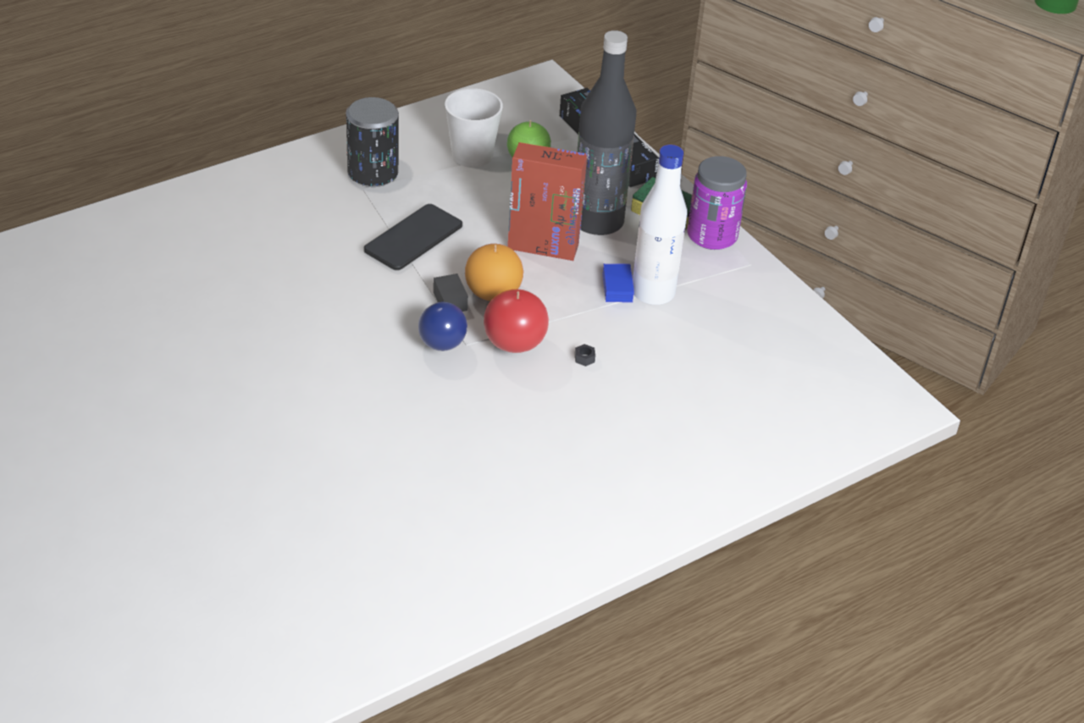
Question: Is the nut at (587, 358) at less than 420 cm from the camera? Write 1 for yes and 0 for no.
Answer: 1

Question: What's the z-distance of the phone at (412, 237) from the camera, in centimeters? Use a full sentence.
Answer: The distance from the camera to the phone at (412, 237) comes out to 242 cm.

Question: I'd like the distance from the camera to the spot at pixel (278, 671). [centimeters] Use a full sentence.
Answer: The spot at pixel (278, 671) lies at roughly 188 cm from the camera.

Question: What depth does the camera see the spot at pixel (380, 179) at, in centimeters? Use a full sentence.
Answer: From where the picture was taken, the spot at pixel (380, 179) is about 250 cm away.

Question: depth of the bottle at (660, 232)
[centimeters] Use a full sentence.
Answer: The bottle at (660, 232) has a depth from the camera of 228 cm.

